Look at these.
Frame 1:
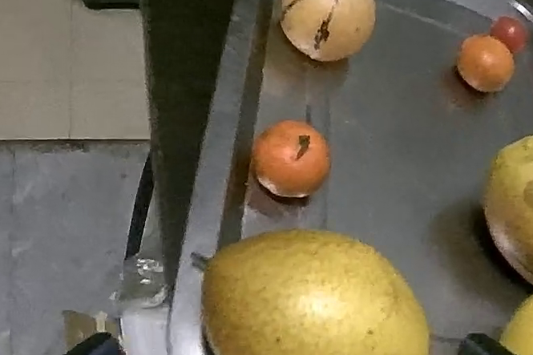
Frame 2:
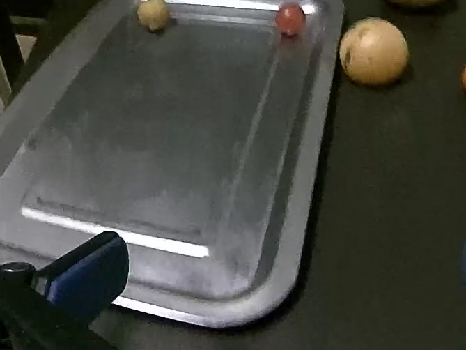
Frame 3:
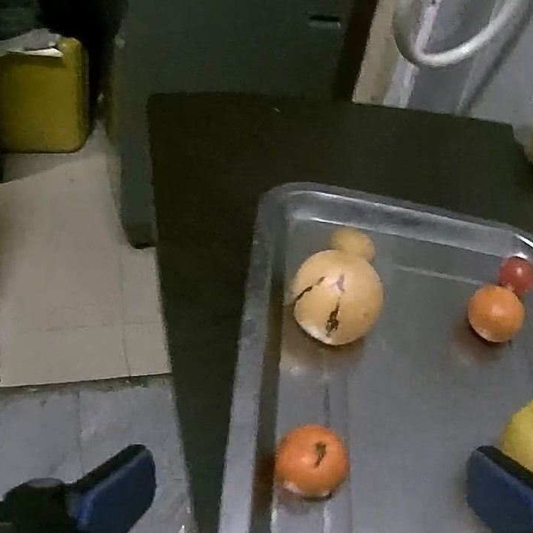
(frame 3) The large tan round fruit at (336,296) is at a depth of 26.4 cm.
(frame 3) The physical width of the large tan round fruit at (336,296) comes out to 4.6 cm.
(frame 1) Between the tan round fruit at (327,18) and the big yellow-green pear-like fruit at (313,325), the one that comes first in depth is the big yellow-green pear-like fruit.
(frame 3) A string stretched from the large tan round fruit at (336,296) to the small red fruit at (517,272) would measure 13.8 cm.
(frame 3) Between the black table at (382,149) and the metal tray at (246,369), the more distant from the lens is the black table.
